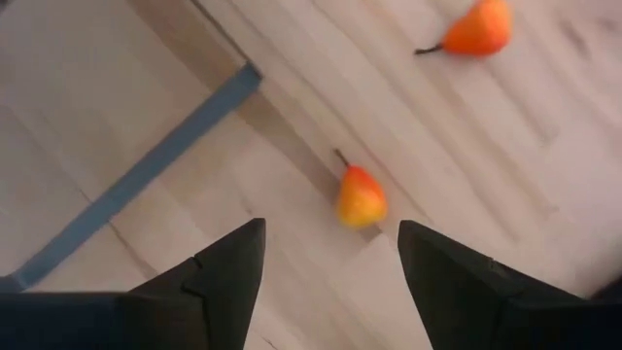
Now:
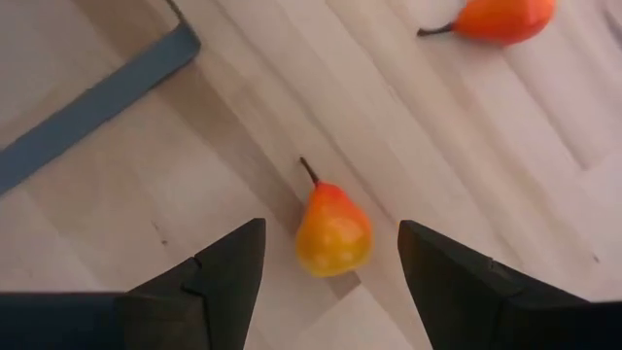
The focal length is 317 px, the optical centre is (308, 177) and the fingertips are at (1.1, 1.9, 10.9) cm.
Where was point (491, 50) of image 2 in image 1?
[471, 62]
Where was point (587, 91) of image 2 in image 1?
[550, 86]
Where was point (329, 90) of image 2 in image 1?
[353, 100]
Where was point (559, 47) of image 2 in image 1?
[527, 54]
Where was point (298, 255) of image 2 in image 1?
[338, 214]
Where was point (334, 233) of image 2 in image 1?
[361, 199]
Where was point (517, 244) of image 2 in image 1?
[495, 202]
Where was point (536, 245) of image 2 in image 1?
[509, 202]
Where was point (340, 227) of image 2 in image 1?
[365, 195]
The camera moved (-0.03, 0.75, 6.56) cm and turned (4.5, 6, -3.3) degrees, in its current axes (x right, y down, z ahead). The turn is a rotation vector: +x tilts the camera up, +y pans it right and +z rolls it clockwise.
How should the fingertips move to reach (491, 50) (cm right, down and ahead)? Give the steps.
Same point in image 1: (471, 62)
Lens distortion: small
Without the rotation = (471, 62) rotated by (-4.5, -6, 3.3) degrees = (433, 102)
Disparity in x = 433 - 491 = -58 px
Pixels from centre = 433 - 308 = 125 px
Depth = (focal length × move right - pixels from centre × move ahead) / disparity = (317 × (-0.03) - 125 × 6.56) / (-58) = (-9.51 - 820) / (-58) = -829.51 / (-58) = 14.3 cm
Right of the camera ≈ 8.4 cm
Down from the camera ≈ -5.8 cm
Offset = (right, down, depth) - fingertips = (8.4, -5.8, 14.3) - (1.1, 1.9, 10.9) = (7.3, -7.7, 3.4) cm
If I closed now, would that point be between the fingertips? no
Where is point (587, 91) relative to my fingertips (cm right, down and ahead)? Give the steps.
Same point in image 1: (550, 86)
Lens distortion: small
Without the rotation = (550, 86) rotated by (-4.5, -6, 3.3) degrees = (501, 130)
Disparity in x = 501 - 587 = -86 px
Pixels from centre = 501 - 308 = 193 px
Depth = (focal length × move right - pixels from centre × move ahead) / disparity = (317 × (-0.03) - 193 × 6.56) / (-86) = (-9.51 - 1266.08) / (-86) = -1275.59 / (-86) = 14.8 cm
Right of the camera ≈ 13.2 cm
Down from the camera ≈ -4.1 cm
Offset = (right, down, depth) - fingertips = (13.2, -4.1, 14.8) - (1.1, 1.9, 10.9) = (12.1, -6.0, 3.9) cm
If I closed now, would that point be between the fingertips? no
